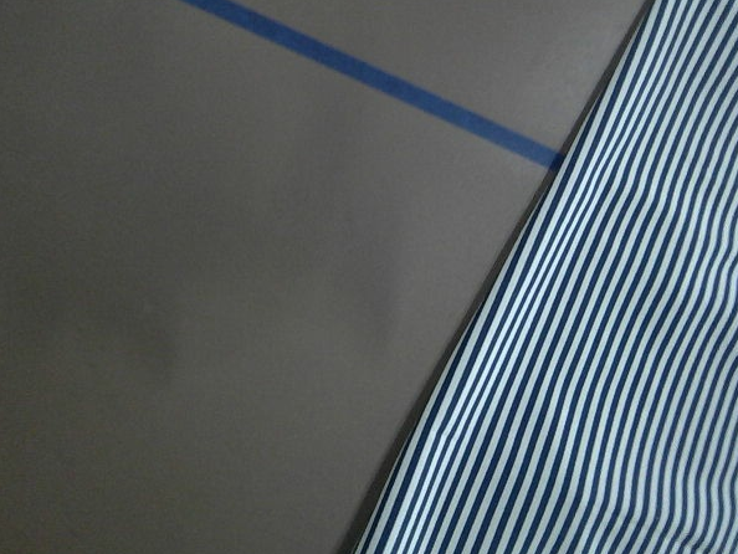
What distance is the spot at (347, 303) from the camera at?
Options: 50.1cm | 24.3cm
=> 24.3cm
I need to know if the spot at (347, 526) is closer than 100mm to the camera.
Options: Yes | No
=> No
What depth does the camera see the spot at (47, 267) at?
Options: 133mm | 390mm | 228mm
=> 228mm
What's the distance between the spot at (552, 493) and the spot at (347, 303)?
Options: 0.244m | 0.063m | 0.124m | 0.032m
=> 0.124m
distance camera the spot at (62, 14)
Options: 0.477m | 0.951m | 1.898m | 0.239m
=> 0.239m
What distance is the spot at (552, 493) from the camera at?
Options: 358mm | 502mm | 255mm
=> 255mm
